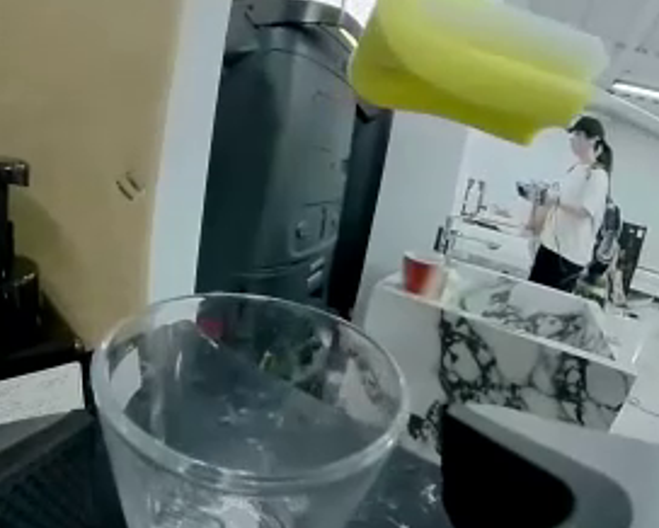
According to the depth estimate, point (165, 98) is 19 centimeters from the camera.
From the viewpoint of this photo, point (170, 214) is 48 centimeters away.
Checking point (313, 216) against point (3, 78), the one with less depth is point (3, 78).
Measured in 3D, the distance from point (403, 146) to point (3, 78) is 110 centimeters.
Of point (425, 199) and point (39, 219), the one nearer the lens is point (39, 219).
